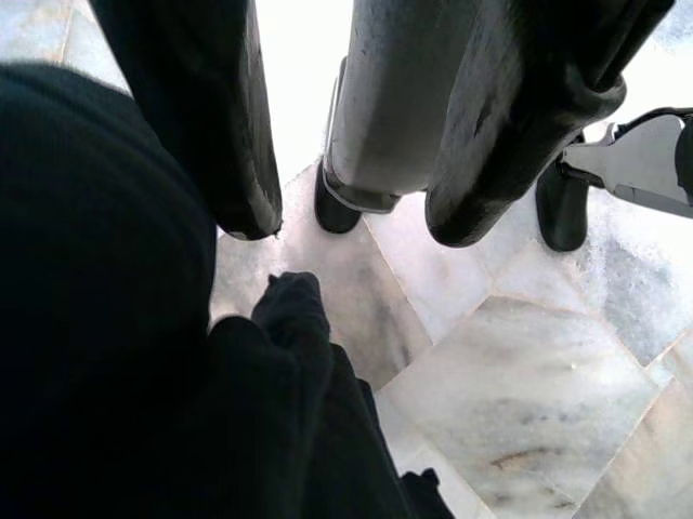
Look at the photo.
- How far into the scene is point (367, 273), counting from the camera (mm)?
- It's 624 mm away.
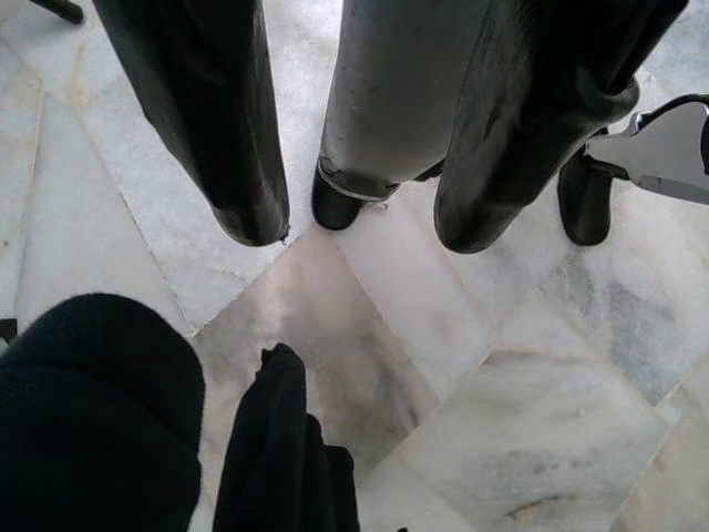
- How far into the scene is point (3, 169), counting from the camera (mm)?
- It's 601 mm away.
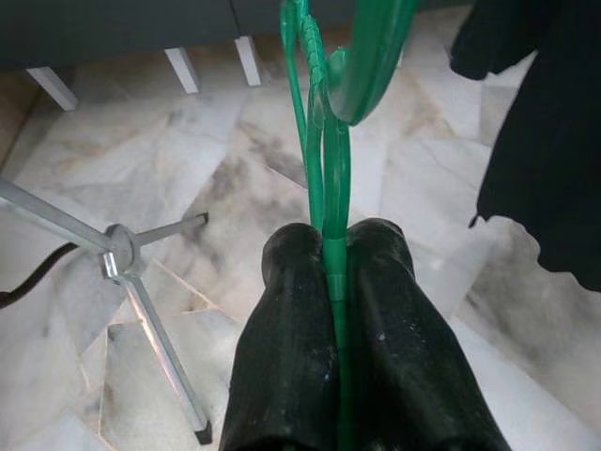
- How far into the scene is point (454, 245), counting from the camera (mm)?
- It's 785 mm away.
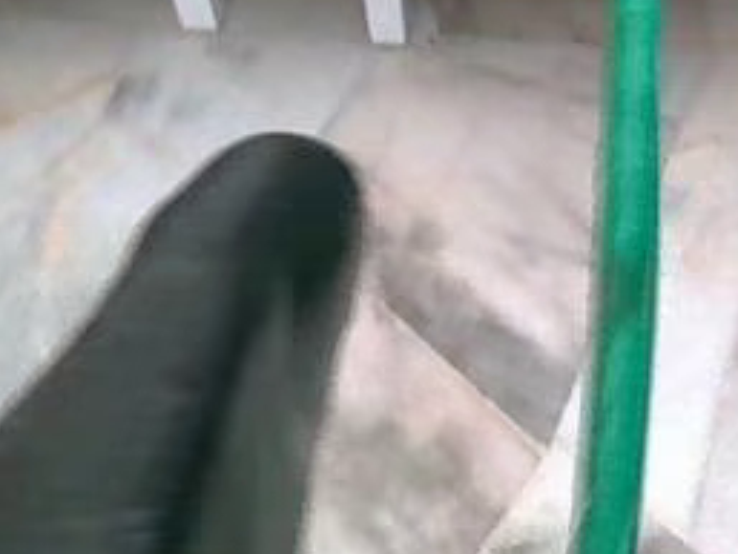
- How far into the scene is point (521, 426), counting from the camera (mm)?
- It's 909 mm away.
